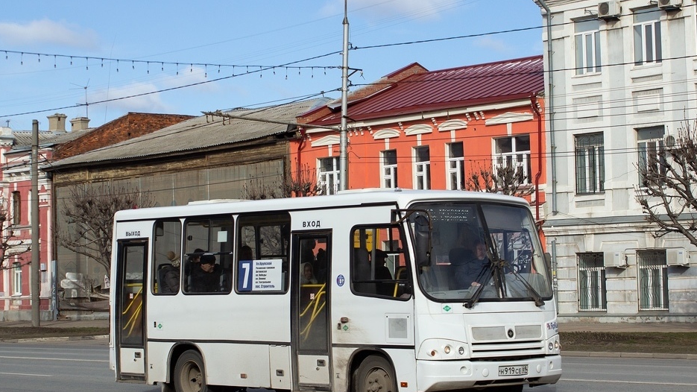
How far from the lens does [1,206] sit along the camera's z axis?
5407 cm

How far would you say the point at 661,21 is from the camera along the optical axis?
1372 inches

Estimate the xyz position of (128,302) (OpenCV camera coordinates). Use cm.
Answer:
(-317, 154, 1657)

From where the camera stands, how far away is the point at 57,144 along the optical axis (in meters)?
59.3

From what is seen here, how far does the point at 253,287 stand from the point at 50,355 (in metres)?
16.5

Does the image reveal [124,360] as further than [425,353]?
Yes

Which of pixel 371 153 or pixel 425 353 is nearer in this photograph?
pixel 425 353

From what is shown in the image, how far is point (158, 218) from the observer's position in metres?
16.3

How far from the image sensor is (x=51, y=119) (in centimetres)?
7085

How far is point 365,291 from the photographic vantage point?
43.8 feet

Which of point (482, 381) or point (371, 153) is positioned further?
point (371, 153)

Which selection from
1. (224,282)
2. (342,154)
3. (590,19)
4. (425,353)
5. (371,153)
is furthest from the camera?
(371,153)

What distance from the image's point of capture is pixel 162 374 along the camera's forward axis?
1594cm

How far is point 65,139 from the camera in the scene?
6165 cm

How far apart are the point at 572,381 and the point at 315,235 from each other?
5.19 m

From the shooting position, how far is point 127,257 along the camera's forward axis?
16.7m

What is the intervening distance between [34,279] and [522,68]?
20005mm

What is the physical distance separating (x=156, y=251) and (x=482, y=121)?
965 inches

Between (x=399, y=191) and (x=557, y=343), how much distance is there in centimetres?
260

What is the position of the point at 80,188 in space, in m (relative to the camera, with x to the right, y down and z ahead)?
(-12.94, -0.38, 55.65)

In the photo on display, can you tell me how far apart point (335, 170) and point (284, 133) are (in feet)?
10.1

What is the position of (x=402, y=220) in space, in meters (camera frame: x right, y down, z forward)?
(0.62, 0.28, 13.10)

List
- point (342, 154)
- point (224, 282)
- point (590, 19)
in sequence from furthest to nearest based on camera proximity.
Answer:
point (590, 19)
point (342, 154)
point (224, 282)
